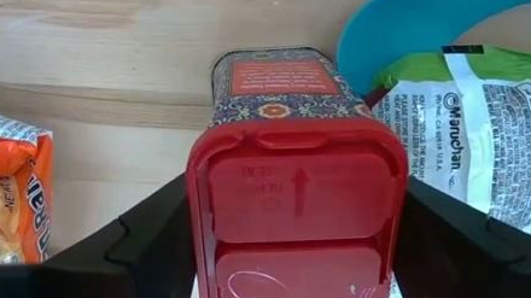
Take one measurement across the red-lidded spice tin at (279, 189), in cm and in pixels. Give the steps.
Physical size ≈ 4.5 cm
Opposite edges: (187, 189), (404, 189)
Size in pixels = 404 - 187 = 217 px
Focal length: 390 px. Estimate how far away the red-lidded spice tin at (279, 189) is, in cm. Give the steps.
Depth = focal length · physical size / size in pixels = 390 · 4.5 / 217 = 8.1 cm
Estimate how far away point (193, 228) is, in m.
0.084
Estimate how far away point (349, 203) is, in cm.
8.1
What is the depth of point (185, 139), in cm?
16.7
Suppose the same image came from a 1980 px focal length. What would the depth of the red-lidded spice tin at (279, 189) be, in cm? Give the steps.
Depth = focal length · physical size / size in pixels = 1980 · 4.5 / 217 = 41.1 cm
